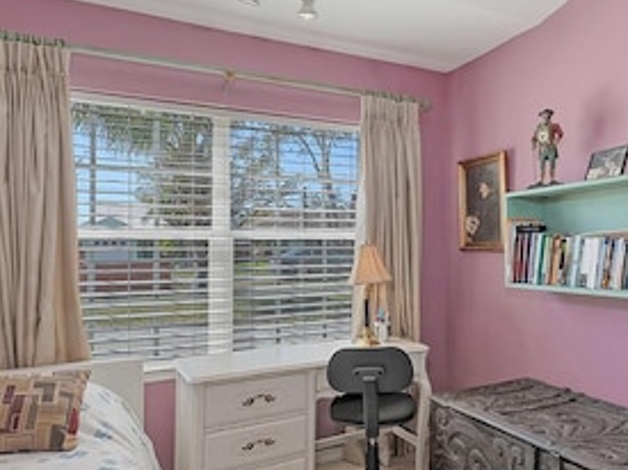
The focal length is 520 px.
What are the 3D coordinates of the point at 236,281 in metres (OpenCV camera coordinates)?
(-0.37, 0.26, 3.01)

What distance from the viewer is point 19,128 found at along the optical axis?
98.4 inches

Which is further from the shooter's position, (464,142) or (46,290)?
(464,142)

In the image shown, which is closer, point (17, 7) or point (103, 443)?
point (103, 443)

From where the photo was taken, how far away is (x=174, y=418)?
2.79 metres

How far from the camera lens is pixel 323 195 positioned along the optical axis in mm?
3194

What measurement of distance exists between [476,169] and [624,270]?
133cm

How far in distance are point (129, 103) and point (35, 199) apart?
0.65m

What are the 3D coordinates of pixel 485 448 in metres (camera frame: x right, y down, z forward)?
(0.72, 0.88, 2.02)

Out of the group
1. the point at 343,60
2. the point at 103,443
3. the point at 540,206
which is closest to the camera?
the point at 103,443

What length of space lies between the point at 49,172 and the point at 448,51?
2170mm

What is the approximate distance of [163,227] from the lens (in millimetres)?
2883

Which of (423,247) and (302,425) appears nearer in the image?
(302,425)

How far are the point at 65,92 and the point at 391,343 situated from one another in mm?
1963

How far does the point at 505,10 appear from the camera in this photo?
2491mm

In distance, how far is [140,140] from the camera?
2862 mm

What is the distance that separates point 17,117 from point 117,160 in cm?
45

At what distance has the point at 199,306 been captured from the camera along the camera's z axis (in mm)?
2959

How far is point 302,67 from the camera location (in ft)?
10.1

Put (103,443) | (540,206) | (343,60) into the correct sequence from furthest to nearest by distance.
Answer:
(343,60), (540,206), (103,443)

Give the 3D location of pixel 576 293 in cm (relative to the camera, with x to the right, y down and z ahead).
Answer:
(116, 25, 206)

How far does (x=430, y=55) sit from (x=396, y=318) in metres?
1.63

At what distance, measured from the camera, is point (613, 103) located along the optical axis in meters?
2.12
